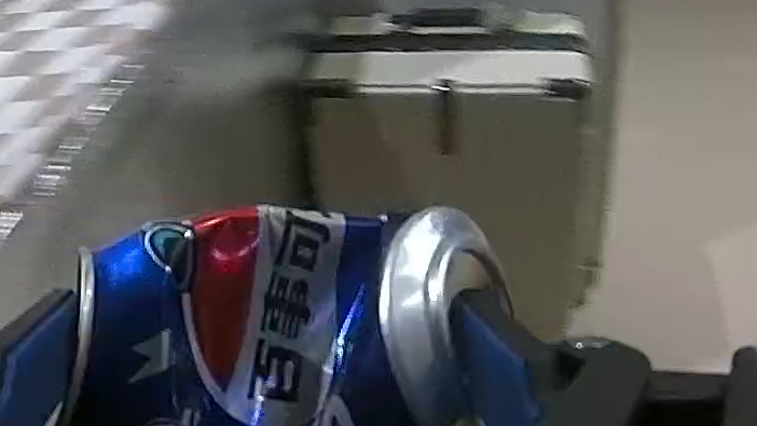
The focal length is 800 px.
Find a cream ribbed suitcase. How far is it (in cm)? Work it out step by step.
Position in the image: (468, 109)
Endpoints: (310, 171), (582, 172)
Size in the image = √((582 - 310)² + (172 - 171)²) = 272 px
True size ≈ 32.3 cm
Depth = focal length · true size / size in the image = 800 · 32.3 / 272 = 95.0 cm
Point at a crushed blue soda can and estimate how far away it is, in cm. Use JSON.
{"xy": [264, 362], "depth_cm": 11.6}
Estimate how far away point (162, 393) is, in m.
0.117
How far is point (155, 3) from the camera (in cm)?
58.1
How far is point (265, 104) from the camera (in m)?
0.822
